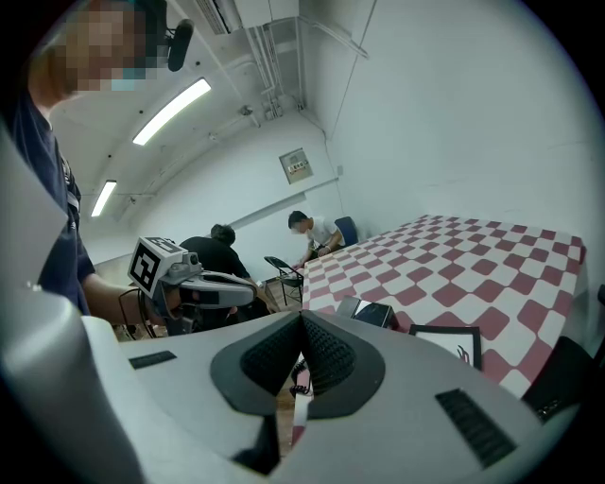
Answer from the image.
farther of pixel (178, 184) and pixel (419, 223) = pixel (178, 184)
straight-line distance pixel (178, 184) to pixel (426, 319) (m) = 4.238
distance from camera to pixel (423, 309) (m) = 0.278
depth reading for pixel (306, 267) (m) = 0.909
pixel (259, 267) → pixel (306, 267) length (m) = 2.262
